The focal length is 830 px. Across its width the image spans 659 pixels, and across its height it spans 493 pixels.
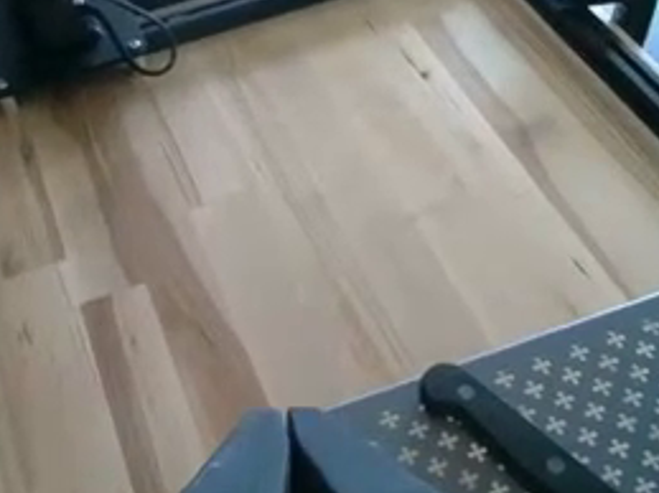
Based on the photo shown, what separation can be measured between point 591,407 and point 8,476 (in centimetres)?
30.6

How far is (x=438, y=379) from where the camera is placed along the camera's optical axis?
0.314 metres

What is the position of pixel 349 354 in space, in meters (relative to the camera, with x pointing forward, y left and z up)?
(0.488, -0.011, -0.064)

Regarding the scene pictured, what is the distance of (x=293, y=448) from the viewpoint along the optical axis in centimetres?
8.9

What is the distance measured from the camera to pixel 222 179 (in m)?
0.577

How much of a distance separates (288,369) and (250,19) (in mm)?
332

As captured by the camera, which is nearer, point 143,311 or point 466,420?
point 466,420

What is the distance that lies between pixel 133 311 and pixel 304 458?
0.436 metres

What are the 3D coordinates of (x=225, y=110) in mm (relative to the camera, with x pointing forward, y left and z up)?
(621, 80, 102)

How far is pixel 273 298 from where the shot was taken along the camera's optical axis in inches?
20.24

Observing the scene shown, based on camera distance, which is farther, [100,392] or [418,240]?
[418,240]

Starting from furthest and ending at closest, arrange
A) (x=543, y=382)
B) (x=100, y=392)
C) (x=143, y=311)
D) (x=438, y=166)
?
(x=438, y=166) → (x=143, y=311) → (x=100, y=392) → (x=543, y=382)

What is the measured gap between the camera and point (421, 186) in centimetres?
57.2

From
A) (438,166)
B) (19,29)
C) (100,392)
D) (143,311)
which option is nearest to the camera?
(100,392)

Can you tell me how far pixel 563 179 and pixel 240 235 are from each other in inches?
8.57

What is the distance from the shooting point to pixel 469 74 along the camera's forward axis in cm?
64.2

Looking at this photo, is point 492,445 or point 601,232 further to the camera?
point 601,232

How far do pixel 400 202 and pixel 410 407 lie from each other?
10.40 inches

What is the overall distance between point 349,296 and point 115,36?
29.2 centimetres

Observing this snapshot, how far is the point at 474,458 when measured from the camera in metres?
0.304

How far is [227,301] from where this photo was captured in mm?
512

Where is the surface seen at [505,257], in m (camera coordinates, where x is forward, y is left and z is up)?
(0.534, -0.107, -0.008)

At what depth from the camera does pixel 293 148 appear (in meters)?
0.596
